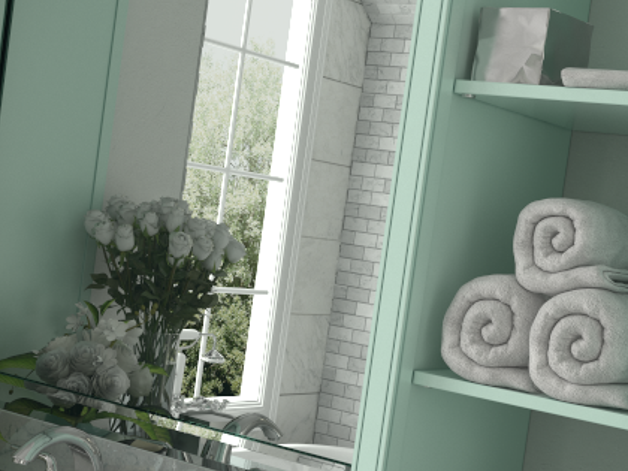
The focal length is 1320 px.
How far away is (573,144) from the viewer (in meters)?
2.18

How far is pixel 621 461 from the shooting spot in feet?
6.86

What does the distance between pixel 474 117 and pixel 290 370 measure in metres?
0.76

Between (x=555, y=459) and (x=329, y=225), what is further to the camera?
(x=329, y=225)

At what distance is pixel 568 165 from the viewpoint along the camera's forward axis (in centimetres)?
218

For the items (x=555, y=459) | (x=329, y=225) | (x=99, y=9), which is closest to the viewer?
(x=555, y=459)

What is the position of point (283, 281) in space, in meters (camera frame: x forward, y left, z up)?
(2.51, 0.06, -0.09)

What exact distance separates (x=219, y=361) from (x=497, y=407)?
0.69 metres

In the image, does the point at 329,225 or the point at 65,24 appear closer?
the point at 329,225

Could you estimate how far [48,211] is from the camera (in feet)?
9.52

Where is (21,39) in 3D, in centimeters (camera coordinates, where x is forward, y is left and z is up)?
(299, 64, 43)

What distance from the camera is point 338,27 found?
248 centimetres

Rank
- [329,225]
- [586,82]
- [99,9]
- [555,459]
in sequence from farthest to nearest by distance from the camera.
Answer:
[99,9], [329,225], [555,459], [586,82]

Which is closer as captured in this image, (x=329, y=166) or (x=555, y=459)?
(x=555, y=459)

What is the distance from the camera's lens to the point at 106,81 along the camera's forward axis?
2.82 meters

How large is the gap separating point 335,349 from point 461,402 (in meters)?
0.47

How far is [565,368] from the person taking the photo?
1717 millimetres

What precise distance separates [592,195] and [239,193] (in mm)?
743

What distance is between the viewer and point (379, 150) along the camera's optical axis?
2.40 meters

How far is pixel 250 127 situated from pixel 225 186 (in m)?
0.13

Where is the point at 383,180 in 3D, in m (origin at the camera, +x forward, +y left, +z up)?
(2.39, -0.13, 0.10)

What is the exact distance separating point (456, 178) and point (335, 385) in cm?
65

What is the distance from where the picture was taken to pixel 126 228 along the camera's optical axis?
2764 millimetres
